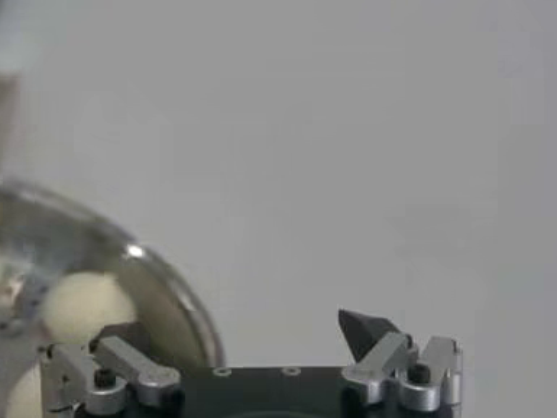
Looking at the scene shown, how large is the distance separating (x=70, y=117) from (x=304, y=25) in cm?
40.9

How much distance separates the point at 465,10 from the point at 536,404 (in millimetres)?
379

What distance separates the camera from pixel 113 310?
1.201 ft

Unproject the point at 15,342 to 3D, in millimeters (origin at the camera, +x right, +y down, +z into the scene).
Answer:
(-189, 95, 320)

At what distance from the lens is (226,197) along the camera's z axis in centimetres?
61.8

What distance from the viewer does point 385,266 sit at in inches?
20.72

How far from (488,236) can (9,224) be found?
0.44 metres

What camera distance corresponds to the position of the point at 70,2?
2.517 feet

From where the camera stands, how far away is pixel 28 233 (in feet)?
1.29

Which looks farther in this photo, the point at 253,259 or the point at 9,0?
the point at 9,0

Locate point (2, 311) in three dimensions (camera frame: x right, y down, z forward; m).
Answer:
(-0.209, 0.078, 0.337)

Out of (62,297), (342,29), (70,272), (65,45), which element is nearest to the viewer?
(62,297)

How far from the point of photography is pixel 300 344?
21.64 inches

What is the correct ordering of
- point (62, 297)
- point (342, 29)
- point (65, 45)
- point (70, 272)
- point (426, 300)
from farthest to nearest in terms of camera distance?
1. point (65, 45)
2. point (342, 29)
3. point (426, 300)
4. point (70, 272)
5. point (62, 297)

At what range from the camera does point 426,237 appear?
20.06 inches

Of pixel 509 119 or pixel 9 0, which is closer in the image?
pixel 509 119

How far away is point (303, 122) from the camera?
0.58 metres

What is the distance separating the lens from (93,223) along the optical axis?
1.377ft

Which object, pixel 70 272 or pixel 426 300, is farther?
pixel 426 300

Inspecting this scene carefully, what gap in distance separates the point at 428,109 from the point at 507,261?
0.558 ft

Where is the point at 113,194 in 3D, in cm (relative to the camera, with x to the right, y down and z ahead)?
(-24.9, -2.2, 69.5)

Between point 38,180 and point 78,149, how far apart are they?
10.3 cm

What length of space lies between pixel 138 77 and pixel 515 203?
52.0 cm
